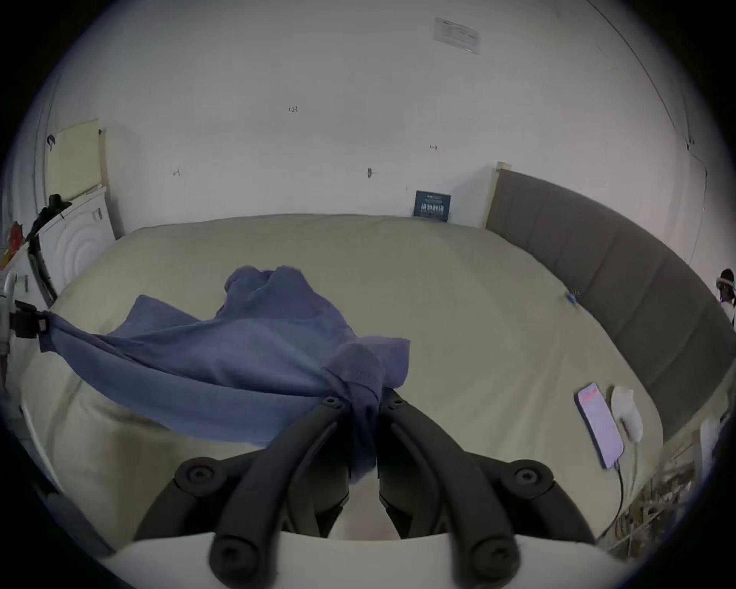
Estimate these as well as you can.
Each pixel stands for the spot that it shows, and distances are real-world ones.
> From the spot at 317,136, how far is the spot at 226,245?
My estimate is 578 mm.
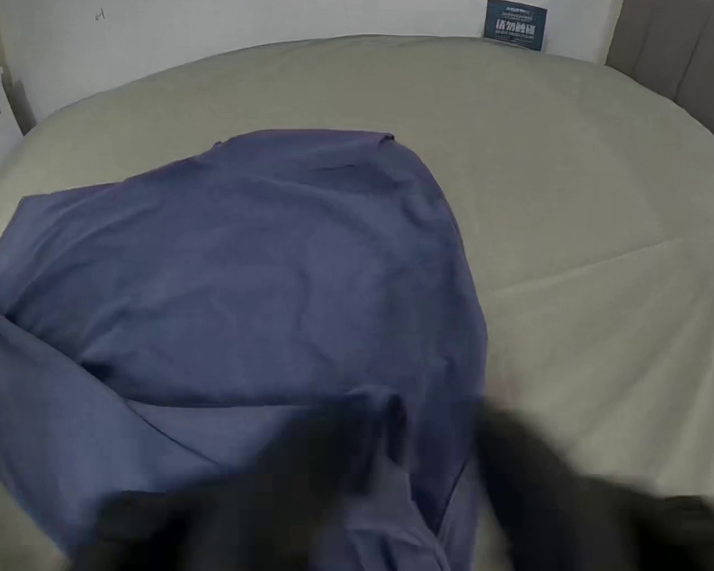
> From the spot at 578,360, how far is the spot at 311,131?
My estimate is 273 mm.
